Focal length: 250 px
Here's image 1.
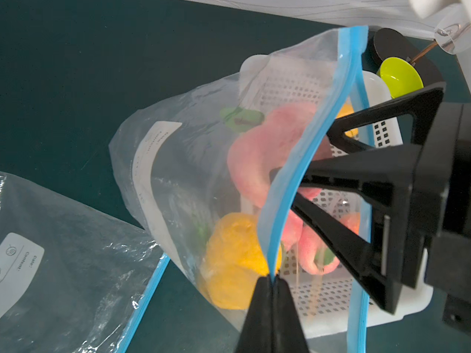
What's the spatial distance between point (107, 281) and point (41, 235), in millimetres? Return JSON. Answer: {"result_mm": 97}
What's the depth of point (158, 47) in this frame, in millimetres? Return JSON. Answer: {"result_mm": 454}
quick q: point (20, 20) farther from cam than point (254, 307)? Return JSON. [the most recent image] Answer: {"result": true}
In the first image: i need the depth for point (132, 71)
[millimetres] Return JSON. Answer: {"result_mm": 437}
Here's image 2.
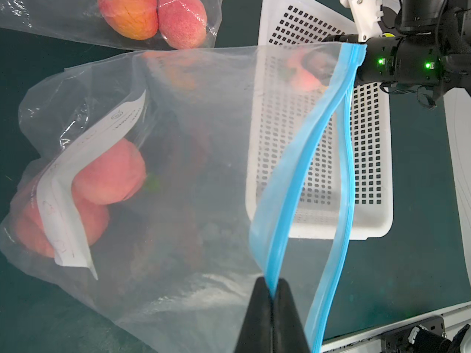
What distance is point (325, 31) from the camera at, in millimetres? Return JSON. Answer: {"result_mm": 381}
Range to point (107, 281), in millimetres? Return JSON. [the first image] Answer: {"result_mm": 362}
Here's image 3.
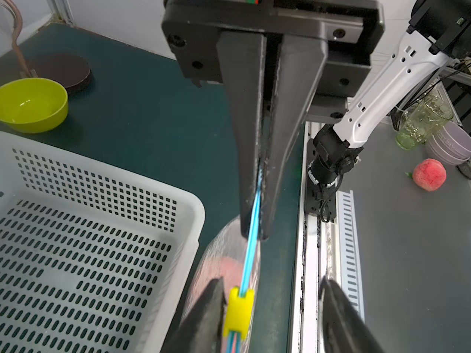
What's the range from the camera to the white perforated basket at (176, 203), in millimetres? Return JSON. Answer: {"result_mm": 407}
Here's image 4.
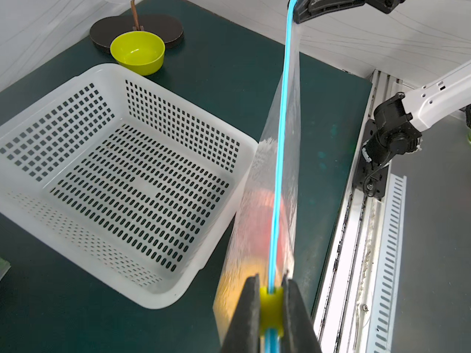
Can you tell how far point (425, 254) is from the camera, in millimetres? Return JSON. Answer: {"result_mm": 450}
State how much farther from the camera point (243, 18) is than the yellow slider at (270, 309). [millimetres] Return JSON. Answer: {"result_mm": 699}
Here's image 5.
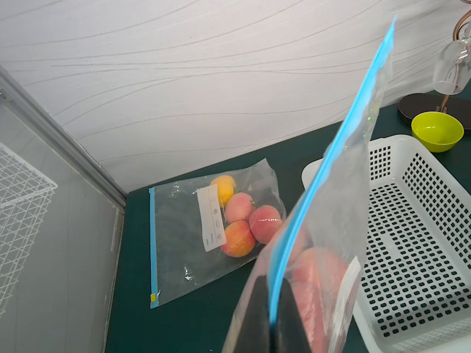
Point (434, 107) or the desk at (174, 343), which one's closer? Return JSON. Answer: {"result": "desk at (174, 343)"}
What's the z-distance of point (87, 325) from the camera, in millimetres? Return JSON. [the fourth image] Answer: {"result_mm": 404}
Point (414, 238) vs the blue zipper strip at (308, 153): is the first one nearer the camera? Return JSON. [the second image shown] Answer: {"result": false}
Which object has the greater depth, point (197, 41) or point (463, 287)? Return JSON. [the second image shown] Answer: {"result": "point (463, 287)"}
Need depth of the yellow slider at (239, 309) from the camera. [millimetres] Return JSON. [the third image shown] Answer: {"result_mm": 92}
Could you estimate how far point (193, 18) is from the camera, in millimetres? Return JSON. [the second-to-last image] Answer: {"result_mm": 733}
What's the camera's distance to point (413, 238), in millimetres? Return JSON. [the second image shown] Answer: {"result_mm": 544}
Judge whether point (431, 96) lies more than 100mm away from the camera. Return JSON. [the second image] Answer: {"result": true}
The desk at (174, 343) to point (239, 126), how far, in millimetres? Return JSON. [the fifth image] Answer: {"result_mm": 469}
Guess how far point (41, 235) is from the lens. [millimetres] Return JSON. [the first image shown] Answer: {"result_mm": 364}
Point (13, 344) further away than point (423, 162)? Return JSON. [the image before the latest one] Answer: {"result": false}
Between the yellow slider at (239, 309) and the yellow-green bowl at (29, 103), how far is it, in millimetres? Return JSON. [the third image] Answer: {"result_mm": 635}
